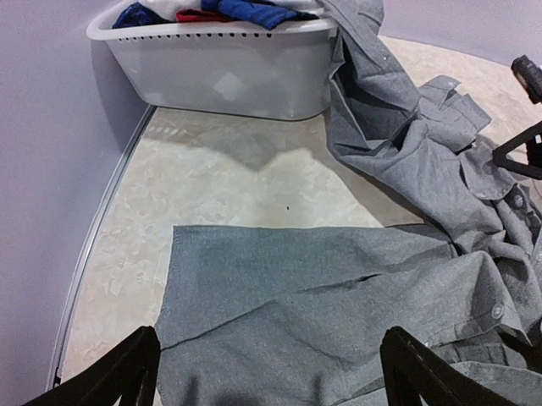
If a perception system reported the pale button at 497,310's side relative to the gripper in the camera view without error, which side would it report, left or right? right
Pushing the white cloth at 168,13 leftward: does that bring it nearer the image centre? no
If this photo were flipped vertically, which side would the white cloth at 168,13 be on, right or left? left
